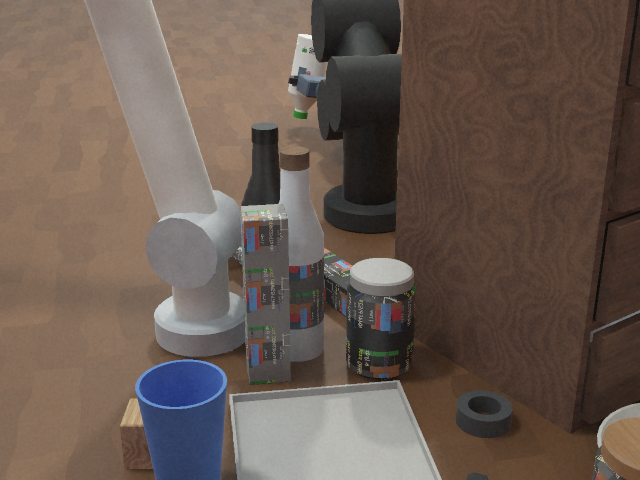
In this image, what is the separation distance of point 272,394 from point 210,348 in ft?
0.361

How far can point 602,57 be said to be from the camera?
70.2 cm

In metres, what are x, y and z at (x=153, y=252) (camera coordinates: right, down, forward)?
(-0.177, 0.013, 0.925)

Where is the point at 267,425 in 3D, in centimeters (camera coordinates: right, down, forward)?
(-5.1, 17.8, 83.7)

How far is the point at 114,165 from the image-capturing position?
1.575m

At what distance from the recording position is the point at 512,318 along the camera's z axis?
33.76 inches

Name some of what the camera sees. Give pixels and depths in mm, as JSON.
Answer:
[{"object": "jar", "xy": [380, 318], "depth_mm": 881}, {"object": "bottle", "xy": [303, 256], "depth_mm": 902}]

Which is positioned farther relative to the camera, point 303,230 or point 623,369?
point 303,230

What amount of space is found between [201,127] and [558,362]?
1.144m

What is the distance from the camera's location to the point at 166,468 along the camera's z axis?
0.709 metres

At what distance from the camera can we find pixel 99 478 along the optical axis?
2.525ft

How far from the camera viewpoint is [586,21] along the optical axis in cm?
70.6

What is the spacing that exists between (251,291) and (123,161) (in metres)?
0.811

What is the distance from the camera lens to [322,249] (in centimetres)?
92.0

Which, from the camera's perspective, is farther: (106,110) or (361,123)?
(106,110)

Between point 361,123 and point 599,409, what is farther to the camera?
point 361,123

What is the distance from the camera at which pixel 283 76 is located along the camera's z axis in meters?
2.238

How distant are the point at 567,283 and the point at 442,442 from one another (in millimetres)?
188
